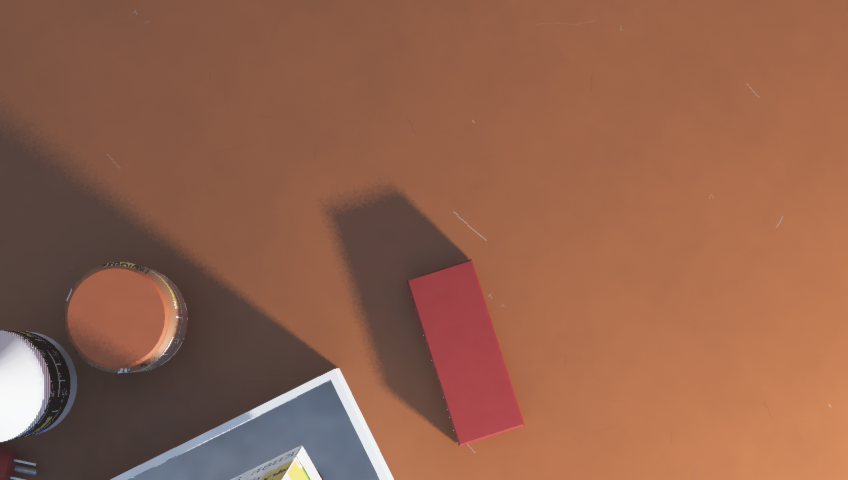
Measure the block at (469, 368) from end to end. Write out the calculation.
True span ≈ 12.5 cm
Edge pixels: (438, 269), (491, 435)
Apparent span = √((491 − 438)² + (435 − 269)²) = 174 px
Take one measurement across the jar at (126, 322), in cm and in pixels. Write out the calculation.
True span ≈ 7.4 cm
Edge pixels: (126, 263), (126, 372)
Apparent span = 372 − 263 = 109 px
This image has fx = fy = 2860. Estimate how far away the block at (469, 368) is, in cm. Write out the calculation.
Depth = focal length × true span / apparent span = 2860 × 12.5 / 174 = 205.5 cm
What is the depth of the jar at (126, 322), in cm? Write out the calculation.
Depth = focal length × true span / apparent span = 2860 × 7.4 / 109 = 194.2 cm
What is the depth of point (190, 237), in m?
2.091
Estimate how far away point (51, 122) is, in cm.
209.4
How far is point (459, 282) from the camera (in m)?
2.059
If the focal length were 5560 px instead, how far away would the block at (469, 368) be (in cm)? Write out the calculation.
Depth = focal length × true span / apparent span = 5560 × 12.5 / 174 = 399.4 cm
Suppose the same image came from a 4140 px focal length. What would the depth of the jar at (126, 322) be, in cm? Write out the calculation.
Depth = focal length × true span / apparent span = 4140 × 7.4 / 109 = 281.1 cm
